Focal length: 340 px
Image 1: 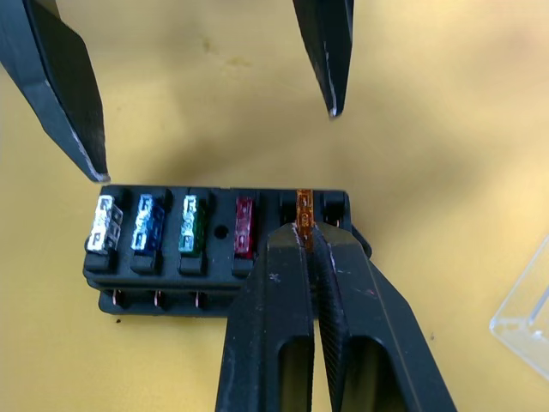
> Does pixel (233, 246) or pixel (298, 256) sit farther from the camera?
pixel (233, 246)
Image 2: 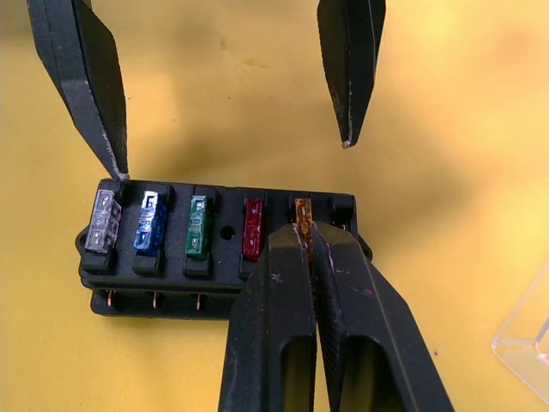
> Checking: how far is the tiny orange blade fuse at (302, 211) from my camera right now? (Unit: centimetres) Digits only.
11.0
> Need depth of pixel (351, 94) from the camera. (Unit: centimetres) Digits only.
11.2
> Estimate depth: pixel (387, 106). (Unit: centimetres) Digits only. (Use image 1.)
16.5
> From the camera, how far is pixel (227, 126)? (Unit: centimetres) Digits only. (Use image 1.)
16.0
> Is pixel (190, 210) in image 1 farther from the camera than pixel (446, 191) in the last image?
No.
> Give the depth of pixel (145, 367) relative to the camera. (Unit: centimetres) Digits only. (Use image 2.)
11.3
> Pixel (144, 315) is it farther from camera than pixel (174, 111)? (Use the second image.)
No.
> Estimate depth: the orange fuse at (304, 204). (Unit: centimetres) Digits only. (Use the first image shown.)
10.6
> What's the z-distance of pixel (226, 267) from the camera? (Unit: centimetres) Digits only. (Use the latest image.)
10.6
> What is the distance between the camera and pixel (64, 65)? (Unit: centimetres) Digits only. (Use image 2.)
9.3
